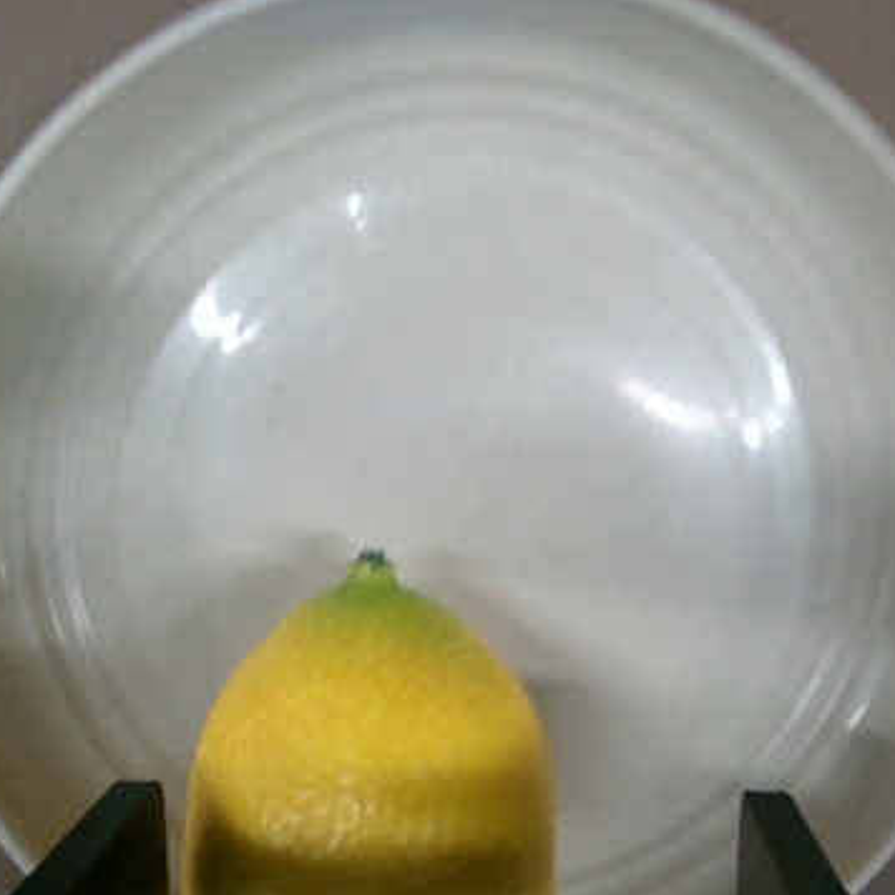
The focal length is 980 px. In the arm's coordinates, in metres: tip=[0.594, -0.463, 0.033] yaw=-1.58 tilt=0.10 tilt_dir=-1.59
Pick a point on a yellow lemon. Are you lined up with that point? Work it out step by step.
Yellow lemon: at (370, 820)
Spot straight below the gripper: (454, 836)
Offset right in the image ≈ -0.012 m
Offset up in the image ≈ 0.014 m
Image right, in the arm's axes = (cos(yaw), sin(yaw)) = (cos(-1.58), sin(-1.58)) = (-0.009, -1.000)
Image up, in the arm's axes = (-sin(yaw), cos(yaw)) = (1.000, -0.009)
Move = offset right × image right + offset up × image up = -0.012 × (-0.009, -1.000) + 0.014 × (1.000, -0.009) = (0.014, 0.012) m
Goal = tip + move = (0.594, -0.463) + (0.014, 0.012) = (0.608, -0.451) m
Length of the move = √(0.014² + 0.012²) = 0.018 m
Lined up (within 0.02 m)? 0.018 < 0.02, so yes
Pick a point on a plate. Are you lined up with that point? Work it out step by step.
Plate: at (536, 305)
Spot straight below the gripper: (454, 836)
Offset right in the image ≈ 0.019 m
Offset up in the image ≈ 0.090 m
Image right, in the arm's axes = (cos(yaw), sin(yaw)) = (cos(-1.58), sin(-1.58)) = (-0.009, -1.000)
Image up, in the arm's axes = (-sin(yaw), cos(yaw)) = (1.000, -0.009)
Move = offset right × image right + offset up × image up = 0.019 × (-0.009, -1.000) + 0.090 × (1.000, -0.009) = (0.090, -0.020) m
Goal = tip + move = (0.594, -0.463) + (0.090, -0.020) = (0.684, -0.483) m
Length of the move = √(0.090² + (-0.020)²) = 0.092 m
Lined up (within 0.02 m)? 0.092 ≥ 0.02, so no
